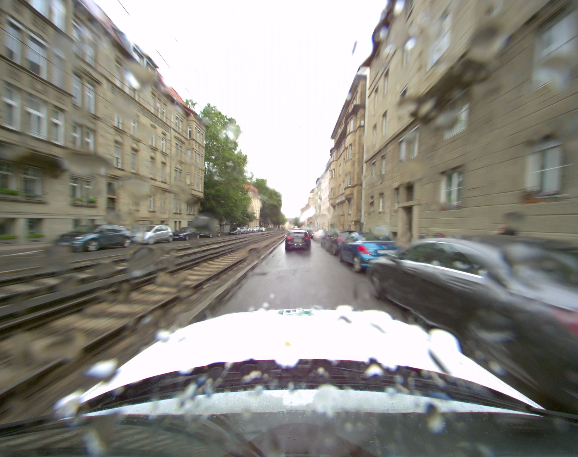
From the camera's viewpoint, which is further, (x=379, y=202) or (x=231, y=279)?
(x=379, y=202)

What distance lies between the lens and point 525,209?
6.37m

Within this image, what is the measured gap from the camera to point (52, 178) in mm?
14334

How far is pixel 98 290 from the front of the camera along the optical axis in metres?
4.94

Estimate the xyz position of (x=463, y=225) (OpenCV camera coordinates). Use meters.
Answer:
(6.90, -0.07, 8.78)

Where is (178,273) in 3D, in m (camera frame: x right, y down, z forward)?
(-3.83, 1.53, 7.21)

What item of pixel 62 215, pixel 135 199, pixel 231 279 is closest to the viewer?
pixel 231 279

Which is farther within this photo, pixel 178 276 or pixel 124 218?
pixel 124 218

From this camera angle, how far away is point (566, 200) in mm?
5384

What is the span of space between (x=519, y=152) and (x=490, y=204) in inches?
68.4

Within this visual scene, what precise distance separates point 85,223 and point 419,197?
76.5 feet

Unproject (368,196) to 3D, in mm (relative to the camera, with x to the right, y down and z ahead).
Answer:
(7181, -2870, 20457)

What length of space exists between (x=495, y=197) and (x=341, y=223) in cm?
2410

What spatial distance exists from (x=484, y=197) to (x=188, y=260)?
37.8 ft

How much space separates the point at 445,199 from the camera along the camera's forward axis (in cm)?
1030

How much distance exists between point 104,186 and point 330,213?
36321 mm

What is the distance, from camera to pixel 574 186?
5261 millimetres

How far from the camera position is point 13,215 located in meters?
12.3

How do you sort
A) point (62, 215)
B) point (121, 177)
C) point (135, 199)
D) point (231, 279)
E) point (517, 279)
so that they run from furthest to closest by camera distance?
point (135, 199), point (121, 177), point (62, 215), point (231, 279), point (517, 279)

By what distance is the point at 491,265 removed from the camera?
7.46ft

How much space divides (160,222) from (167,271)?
22780mm

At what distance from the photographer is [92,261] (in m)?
8.13

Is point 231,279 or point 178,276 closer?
point 231,279
